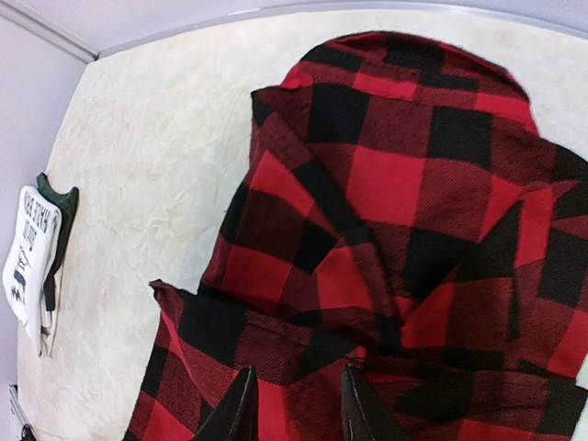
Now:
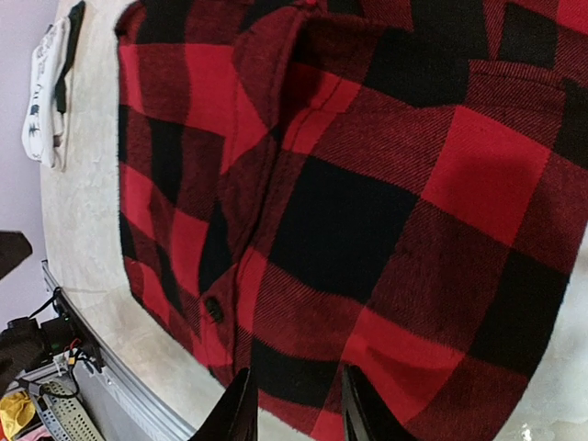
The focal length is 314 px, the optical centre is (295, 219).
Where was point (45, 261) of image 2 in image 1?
[14, 386]
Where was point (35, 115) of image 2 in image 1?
[20, 285]
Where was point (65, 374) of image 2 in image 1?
out of view
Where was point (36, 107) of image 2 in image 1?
[21, 277]
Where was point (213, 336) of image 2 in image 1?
out of view
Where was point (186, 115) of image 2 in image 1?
out of view
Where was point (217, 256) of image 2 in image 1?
out of view
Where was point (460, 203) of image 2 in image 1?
out of view
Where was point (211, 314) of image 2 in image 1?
out of view
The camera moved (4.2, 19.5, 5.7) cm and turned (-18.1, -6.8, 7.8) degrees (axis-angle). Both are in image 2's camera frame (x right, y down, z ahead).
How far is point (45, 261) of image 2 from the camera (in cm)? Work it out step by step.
Match in image 1: (14, 386)
Lens distortion: too large to triangulate
Estimated depth ≈ 54.8 cm
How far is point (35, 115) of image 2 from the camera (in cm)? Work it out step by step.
Match in image 1: (20, 285)
Lens distortion: too large to triangulate
Estimated depth ≈ 35.1 cm
